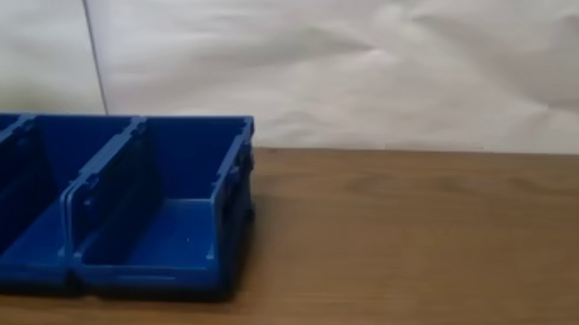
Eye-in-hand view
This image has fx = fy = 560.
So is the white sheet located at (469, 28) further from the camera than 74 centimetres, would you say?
no

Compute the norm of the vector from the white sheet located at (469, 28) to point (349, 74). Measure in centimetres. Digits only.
12.5

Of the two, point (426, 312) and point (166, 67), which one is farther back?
point (166, 67)

